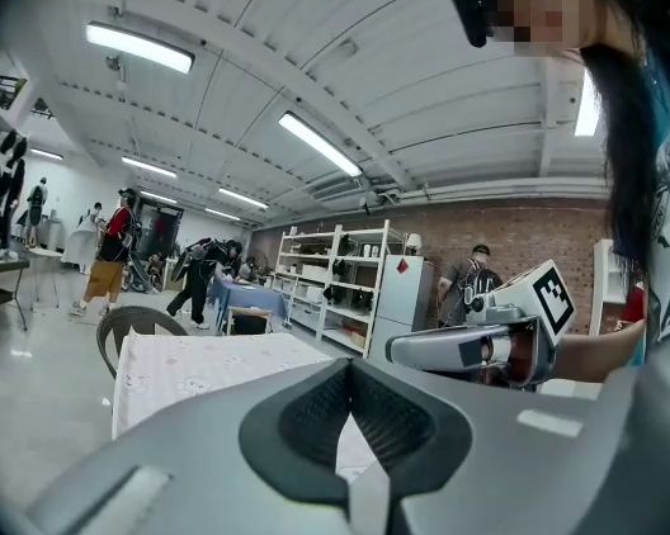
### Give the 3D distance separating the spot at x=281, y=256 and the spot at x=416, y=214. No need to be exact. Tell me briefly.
Best guess: 327cm.

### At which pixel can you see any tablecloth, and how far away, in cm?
x=199, y=373, 45cm

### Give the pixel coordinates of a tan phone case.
I can't answer that: there isn't a tan phone case in the photo.

